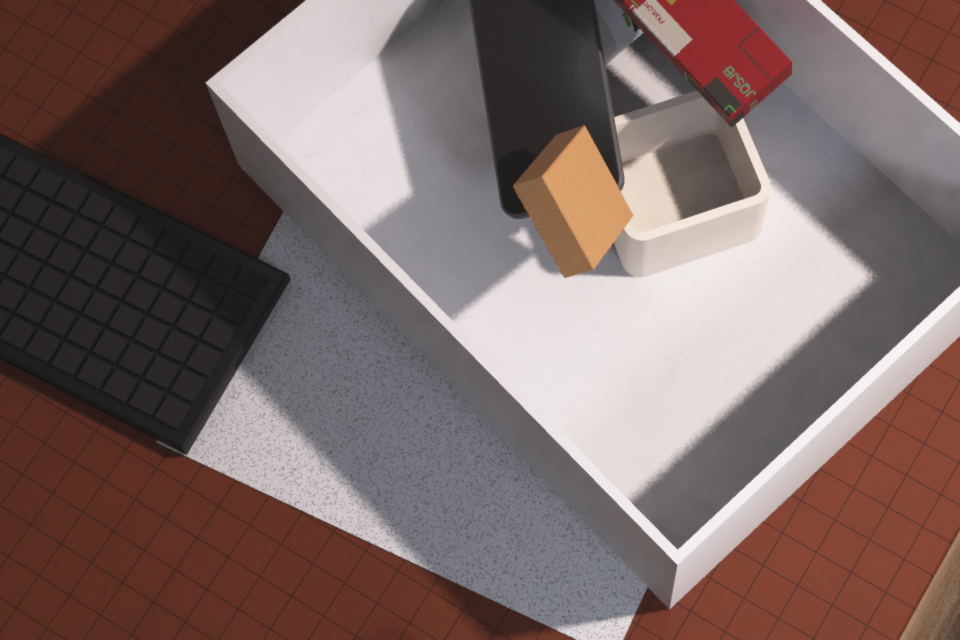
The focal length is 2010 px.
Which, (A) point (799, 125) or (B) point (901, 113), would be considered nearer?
(B) point (901, 113)

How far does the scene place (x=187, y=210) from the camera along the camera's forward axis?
129.9 centimetres

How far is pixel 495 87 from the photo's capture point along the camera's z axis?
1.238 meters

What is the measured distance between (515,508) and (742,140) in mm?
263

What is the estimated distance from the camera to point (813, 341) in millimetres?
1244

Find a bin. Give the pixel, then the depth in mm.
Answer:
(687, 181), 1281 mm

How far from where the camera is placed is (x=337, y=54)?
1.280 metres

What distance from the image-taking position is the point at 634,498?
3.990 feet

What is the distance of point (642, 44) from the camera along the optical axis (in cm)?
131.9

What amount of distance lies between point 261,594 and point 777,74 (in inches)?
17.18

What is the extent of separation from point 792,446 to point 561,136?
233mm

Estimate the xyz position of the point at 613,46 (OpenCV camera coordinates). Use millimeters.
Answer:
(84, -173, 1271)

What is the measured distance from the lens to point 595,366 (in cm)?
124.6

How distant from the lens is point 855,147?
1285 millimetres

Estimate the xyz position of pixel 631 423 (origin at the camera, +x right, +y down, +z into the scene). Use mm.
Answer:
(93, 63, 1232)

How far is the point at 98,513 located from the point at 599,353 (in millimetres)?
324

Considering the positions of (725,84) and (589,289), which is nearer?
(725,84)
